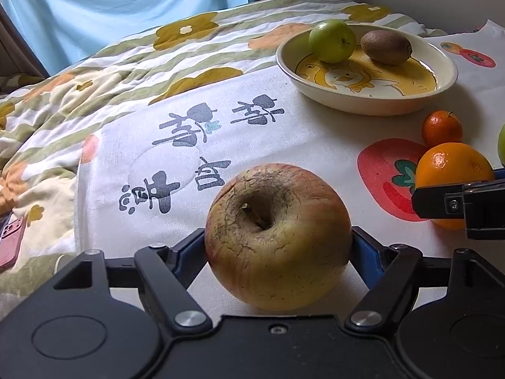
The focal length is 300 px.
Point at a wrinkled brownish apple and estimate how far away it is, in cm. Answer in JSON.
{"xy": [277, 228], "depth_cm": 11.9}
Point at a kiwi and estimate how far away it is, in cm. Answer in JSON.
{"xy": [386, 47], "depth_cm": 31.5}
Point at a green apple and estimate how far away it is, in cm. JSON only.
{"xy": [333, 40], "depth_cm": 31.2}
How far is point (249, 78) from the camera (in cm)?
34.7
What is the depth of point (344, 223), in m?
0.124
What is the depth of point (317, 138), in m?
0.257
